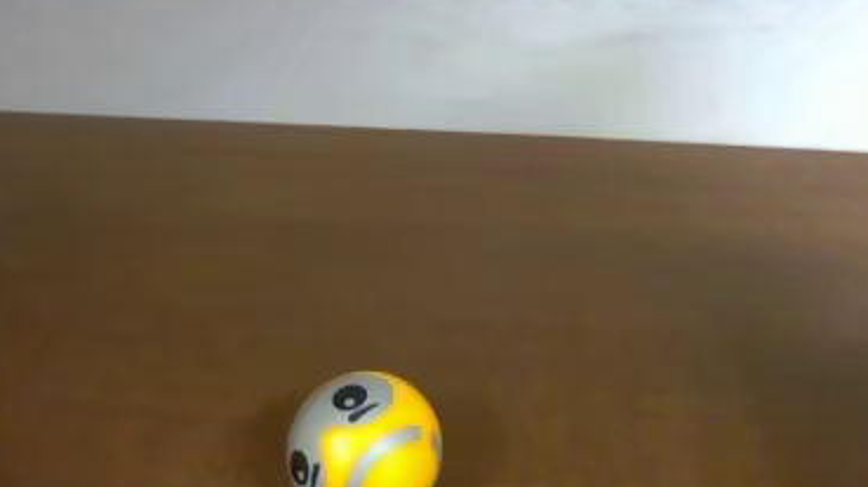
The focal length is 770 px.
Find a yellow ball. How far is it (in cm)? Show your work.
Pixel: (365, 434)
Endpoints: (288, 450), (441, 450)
Span in the image = 441 - 288 = 153 px
Physical span ~ 5.6 cm
Distance = focal length * physical span / span in the image = 770 * 5.6 / 153 = 28.2 cm
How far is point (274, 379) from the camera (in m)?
0.368
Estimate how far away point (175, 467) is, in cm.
32.1
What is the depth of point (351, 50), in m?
0.595
